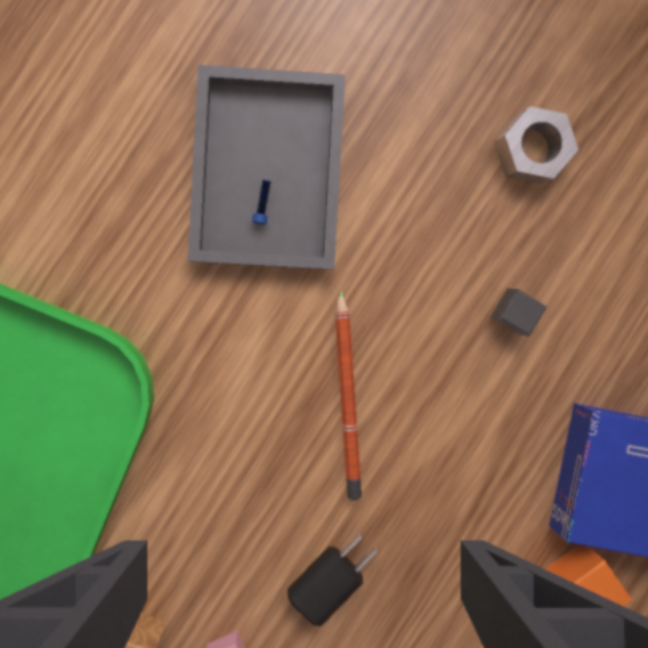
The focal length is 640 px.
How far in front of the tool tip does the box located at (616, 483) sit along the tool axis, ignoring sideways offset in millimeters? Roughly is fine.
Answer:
253 mm.
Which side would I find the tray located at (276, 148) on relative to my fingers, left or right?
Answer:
Left.
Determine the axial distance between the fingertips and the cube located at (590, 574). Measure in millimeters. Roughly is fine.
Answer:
252 mm.
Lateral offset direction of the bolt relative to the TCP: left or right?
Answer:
Left.
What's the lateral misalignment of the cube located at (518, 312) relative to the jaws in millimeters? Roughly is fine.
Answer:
Right 126 mm.
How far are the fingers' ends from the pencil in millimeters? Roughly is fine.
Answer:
266 mm.
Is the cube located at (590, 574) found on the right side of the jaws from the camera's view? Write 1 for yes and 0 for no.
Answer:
1
